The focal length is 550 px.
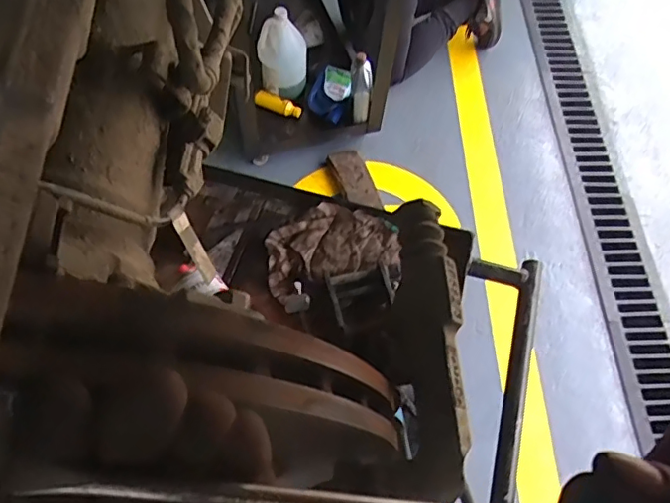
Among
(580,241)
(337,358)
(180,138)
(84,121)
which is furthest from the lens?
(580,241)

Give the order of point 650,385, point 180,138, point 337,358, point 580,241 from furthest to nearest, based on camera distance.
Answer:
point 580,241 > point 650,385 > point 180,138 > point 337,358

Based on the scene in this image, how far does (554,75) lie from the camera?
2100mm

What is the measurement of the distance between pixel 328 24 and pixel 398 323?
74.13 inches

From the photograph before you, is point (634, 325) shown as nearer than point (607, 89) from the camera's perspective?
Yes

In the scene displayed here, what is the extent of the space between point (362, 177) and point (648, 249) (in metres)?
0.961

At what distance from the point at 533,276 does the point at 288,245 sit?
0.320m

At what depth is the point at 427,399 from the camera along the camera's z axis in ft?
0.727

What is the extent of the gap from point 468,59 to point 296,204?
1.451 metres

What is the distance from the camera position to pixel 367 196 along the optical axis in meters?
1.709

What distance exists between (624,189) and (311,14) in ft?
3.995

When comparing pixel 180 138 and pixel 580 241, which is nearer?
pixel 180 138

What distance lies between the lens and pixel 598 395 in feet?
5.006

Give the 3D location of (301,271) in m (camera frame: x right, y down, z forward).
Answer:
(-0.043, 0.026, 0.710)

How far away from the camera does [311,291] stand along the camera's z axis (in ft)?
2.192

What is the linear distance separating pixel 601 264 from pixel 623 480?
1.763m

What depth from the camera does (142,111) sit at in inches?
12.44

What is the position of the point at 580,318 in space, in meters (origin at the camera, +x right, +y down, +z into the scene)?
(0.724, 0.198, 1.628)

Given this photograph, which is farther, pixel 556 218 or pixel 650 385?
pixel 556 218

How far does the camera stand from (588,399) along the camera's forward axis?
4.937ft

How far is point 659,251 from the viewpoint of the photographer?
1.785m

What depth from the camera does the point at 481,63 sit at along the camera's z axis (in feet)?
6.671

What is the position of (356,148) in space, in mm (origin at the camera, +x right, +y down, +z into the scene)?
(71, -343, 1826)
